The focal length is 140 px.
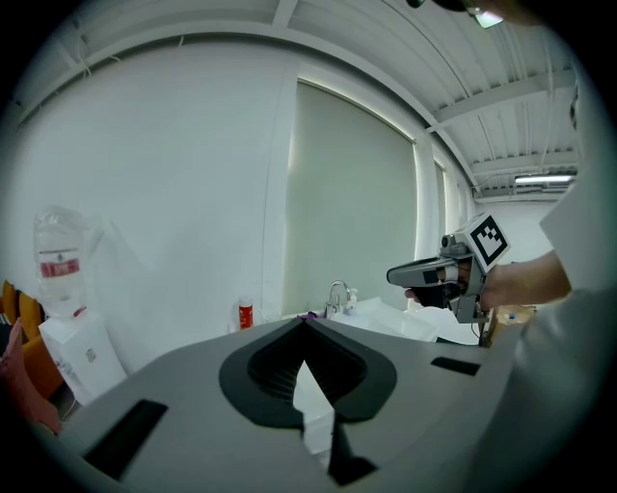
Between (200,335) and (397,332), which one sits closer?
(200,335)

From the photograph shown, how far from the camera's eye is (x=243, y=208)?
0.62 metres

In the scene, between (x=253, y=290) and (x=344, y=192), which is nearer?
(x=253, y=290)

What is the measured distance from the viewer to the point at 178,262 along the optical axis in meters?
0.52

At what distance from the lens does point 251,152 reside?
1.998 ft

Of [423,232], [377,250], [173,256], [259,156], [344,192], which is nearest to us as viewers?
[173,256]

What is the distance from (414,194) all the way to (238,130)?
1.78 metres

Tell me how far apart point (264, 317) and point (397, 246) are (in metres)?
1.31

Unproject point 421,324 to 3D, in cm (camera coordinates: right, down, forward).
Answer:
(67.4, 46.3, 66.3)

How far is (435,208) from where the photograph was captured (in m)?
1.32

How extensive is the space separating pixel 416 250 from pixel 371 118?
1521mm

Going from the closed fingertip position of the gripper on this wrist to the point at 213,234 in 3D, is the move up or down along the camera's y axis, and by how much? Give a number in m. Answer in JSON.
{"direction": "up", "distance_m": 0.107}

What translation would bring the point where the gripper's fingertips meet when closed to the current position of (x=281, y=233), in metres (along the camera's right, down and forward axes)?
(-0.129, -0.117, 0.583)

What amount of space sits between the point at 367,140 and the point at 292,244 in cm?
115.6

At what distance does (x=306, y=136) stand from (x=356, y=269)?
1042 mm

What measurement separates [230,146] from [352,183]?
2.763 feet

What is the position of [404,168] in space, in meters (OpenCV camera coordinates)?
(1.071, -0.857, 1.315)

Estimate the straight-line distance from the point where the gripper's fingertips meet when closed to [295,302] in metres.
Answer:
0.86

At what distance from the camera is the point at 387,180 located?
119.0cm

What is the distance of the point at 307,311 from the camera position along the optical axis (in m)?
0.94

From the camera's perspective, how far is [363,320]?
798 mm

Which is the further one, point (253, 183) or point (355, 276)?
point (355, 276)

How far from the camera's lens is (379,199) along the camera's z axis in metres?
1.15

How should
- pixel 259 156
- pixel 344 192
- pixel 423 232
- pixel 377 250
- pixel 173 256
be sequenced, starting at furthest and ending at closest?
1. pixel 423 232
2. pixel 377 250
3. pixel 344 192
4. pixel 259 156
5. pixel 173 256

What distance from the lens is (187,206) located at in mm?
525

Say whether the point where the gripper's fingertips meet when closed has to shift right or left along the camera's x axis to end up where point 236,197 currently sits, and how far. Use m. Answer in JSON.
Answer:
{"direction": "left", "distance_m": 0.327}

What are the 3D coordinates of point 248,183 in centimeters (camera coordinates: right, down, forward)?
(-27.3, -29.5, 61.9)
